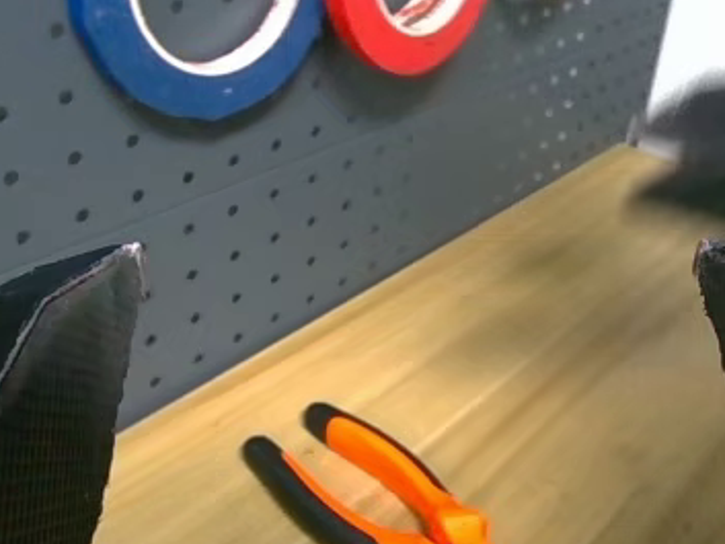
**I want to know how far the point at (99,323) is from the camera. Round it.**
0.09 m

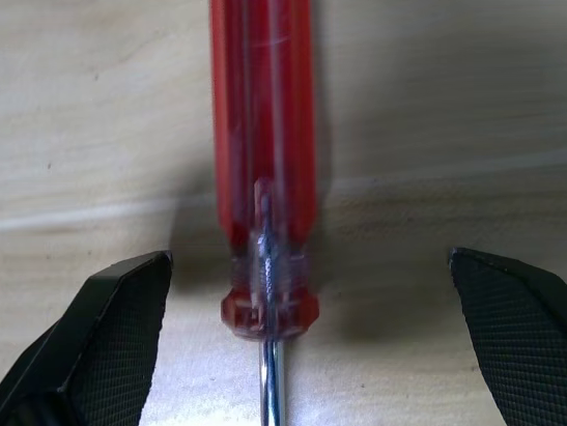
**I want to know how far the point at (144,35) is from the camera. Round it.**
0.11 m

